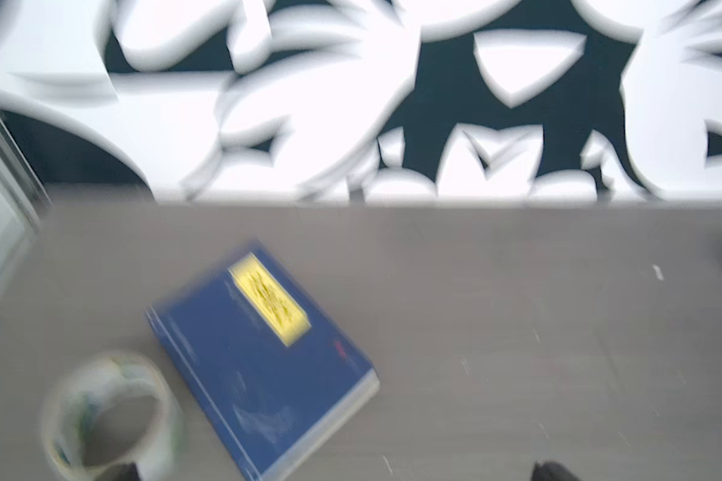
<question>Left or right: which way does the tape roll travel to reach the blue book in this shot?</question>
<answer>right</answer>
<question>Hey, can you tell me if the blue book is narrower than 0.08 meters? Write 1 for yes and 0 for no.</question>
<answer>0</answer>
